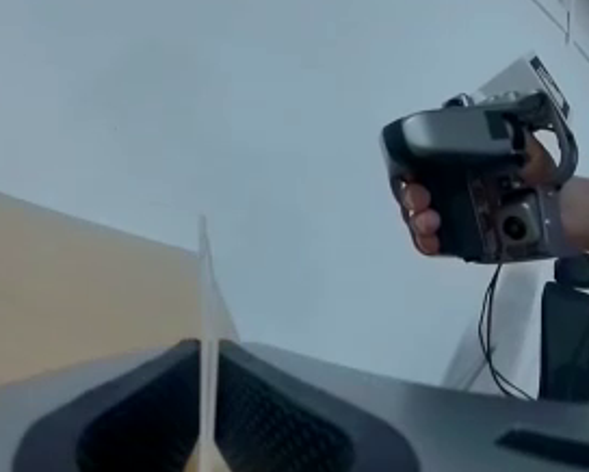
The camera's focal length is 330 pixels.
- Is it point (429,377) or point (53,57) that's closer to the camera?
(a) point (429,377)
(b) point (53,57)
- (b) point (53,57)
- How much distance separates the camera from point (347,172)?
(a) 273.8cm
(b) 97.2cm
(c) 163.2cm
(d) 459.4cm
- (b) 97.2cm
- Find the depth of point (120,1).
(a) 13.4cm
(b) 60.9cm
(c) 28.6cm
(d) 6.3cm
- (b) 60.9cm
- Which sits closer to the camera, point (174,16) or point (295,33), in this frame?
(a) point (295,33)
(b) point (174,16)
- (b) point (174,16)
